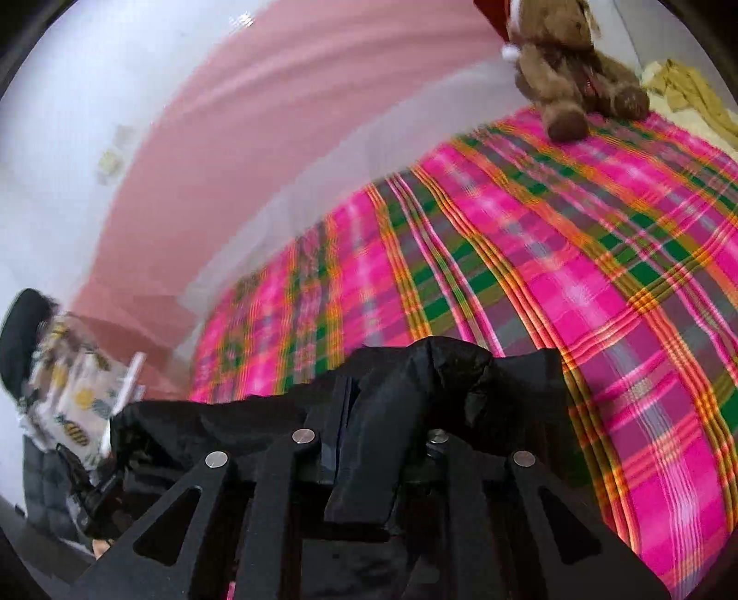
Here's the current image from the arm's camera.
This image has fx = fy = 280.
<question>How much greater is the camera distance to the surface at (175,343) than to the surface at (413,118)? Tell me briefly.</question>
<answer>About 0.561 m.</answer>
<question>How much greater is the camera distance to the surface at (415,211) than to the surface at (411,315)? Tell me briefly.</question>
<answer>About 0.158 m.</answer>
<question>How much greater is the camera distance to the surface at (192,181) than to the surface at (580,144)? Tell me briefly.</question>
<answer>About 0.295 m.</answer>
<question>Camera distance of the surface at (414,327)? Tell me briefly.</question>
<answer>It's about 0.387 m away.</answer>
